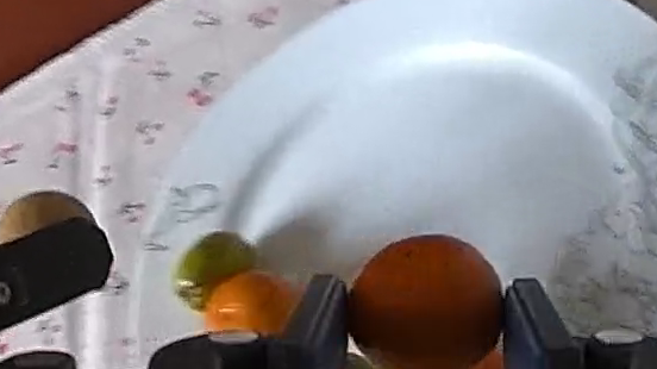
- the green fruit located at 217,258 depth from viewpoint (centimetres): 27.6
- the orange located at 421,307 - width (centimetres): 2.4
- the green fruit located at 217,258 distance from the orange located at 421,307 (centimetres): 15.8
